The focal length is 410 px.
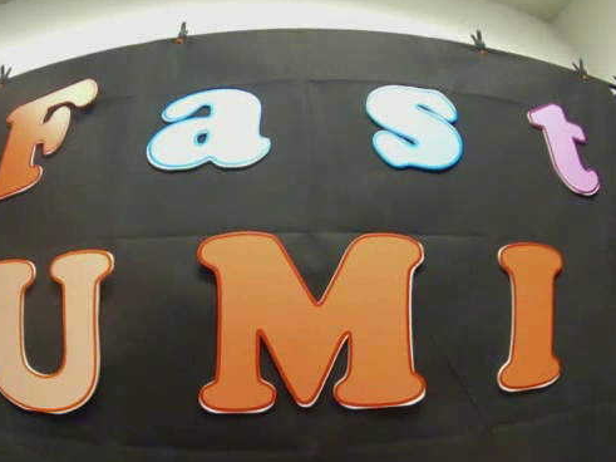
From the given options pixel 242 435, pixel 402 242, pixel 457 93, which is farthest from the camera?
pixel 457 93

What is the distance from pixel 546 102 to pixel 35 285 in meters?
1.374

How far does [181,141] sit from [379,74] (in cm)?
50.7

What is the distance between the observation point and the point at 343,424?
618 mm

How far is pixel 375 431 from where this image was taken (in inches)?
24.43

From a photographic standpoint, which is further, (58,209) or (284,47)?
(284,47)

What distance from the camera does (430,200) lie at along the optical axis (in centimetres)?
77.5

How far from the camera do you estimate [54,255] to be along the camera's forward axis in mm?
698

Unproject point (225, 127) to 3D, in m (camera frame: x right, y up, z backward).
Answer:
(-0.173, 0.262, -0.838)

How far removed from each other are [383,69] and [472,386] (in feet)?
2.798

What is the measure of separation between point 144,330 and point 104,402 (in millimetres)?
173

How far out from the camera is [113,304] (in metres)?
0.656

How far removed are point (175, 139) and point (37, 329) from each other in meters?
0.528

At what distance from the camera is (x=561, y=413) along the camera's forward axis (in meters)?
0.646

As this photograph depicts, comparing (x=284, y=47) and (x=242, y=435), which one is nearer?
(x=242, y=435)

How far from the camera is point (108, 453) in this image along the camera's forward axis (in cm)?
56.0

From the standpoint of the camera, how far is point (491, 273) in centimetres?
74.6

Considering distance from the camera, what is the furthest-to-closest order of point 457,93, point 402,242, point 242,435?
point 457,93 → point 402,242 → point 242,435

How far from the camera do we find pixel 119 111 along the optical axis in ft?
2.831

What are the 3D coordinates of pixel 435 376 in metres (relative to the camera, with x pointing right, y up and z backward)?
(0.241, -0.292, -0.667)

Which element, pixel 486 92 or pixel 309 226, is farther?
pixel 486 92

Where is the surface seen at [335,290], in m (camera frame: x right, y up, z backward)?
(0.048, -0.116, -0.684)

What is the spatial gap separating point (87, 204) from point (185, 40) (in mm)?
600
